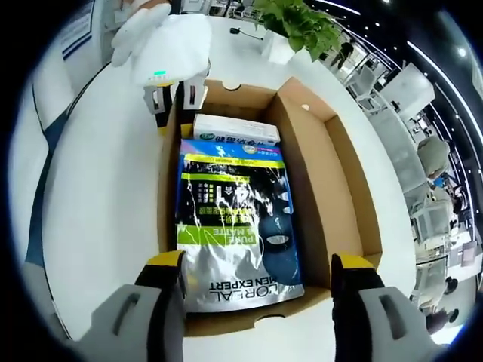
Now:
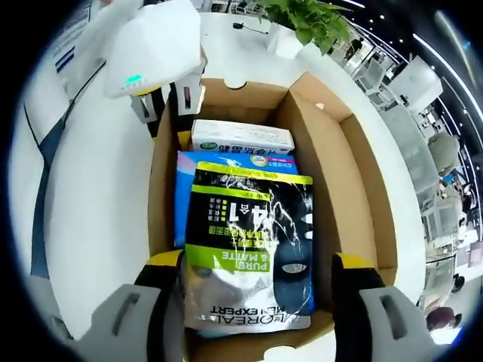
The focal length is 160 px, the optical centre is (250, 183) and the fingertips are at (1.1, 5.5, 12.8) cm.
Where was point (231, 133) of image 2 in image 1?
[226, 127]
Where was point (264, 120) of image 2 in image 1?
[255, 117]
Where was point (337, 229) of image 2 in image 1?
[319, 215]
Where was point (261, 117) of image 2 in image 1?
[253, 115]
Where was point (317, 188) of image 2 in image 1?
[299, 176]
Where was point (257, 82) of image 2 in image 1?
[250, 85]
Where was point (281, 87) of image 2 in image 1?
[271, 90]
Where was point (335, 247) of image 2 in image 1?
[318, 231]
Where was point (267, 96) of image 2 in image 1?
[258, 97]
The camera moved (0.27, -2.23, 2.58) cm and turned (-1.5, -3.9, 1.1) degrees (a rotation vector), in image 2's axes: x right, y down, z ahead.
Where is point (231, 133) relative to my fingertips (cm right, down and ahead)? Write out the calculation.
In image 1: (226, 127)
Lens distortion: too large to triangulate
Depth by eye ≈ 17.1 cm
Right of the camera ≈ -2.1 cm
Down from the camera ≈ -5.5 cm
Offset = (right, down, depth) - fingertips = (-2.1, -5.5, 17.1) - (1.1, 5.5, 12.8) = (-3.2, -11.0, 4.3) cm
Would closing now pinch that exact spot? no
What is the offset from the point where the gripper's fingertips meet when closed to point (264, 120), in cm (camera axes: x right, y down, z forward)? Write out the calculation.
In image 1: (255, 117)
Lens distortion: small
Without the rotation = (255, 117) rotated by (1.5, 3.9, -1.1) degrees = (265, 112)
Shift in y = 112 - 120 = -8 px, too small to triangulate
Depth by eye ≈ 24.3 cm
Right of the camera ≈ 2.2 cm
Down from the camera ≈ -10.2 cm
Offset = (right, down, depth) - fingertips = (2.2, -10.2, 24.3) - (1.1, 5.5, 12.8) = (1.1, -15.7, 11.5) cm
Would closing now pinch that exact spot? no
